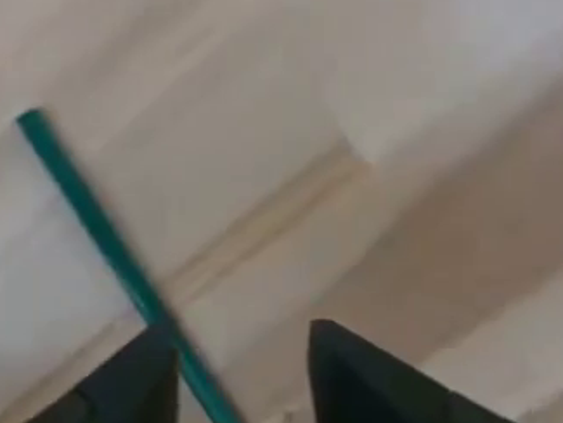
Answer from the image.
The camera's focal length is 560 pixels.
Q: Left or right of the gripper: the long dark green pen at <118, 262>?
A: From what I can see, left.
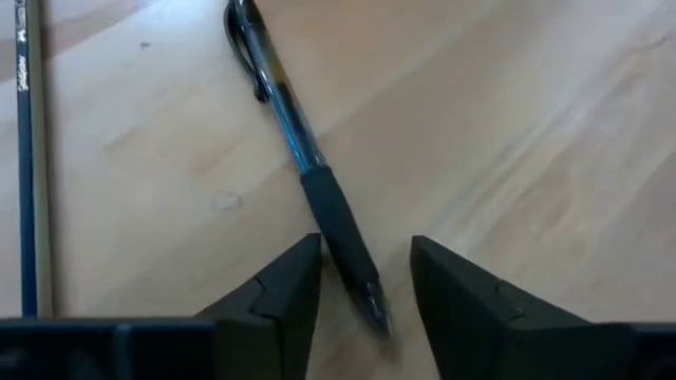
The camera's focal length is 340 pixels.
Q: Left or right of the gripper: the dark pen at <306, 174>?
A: From what I can see, left.
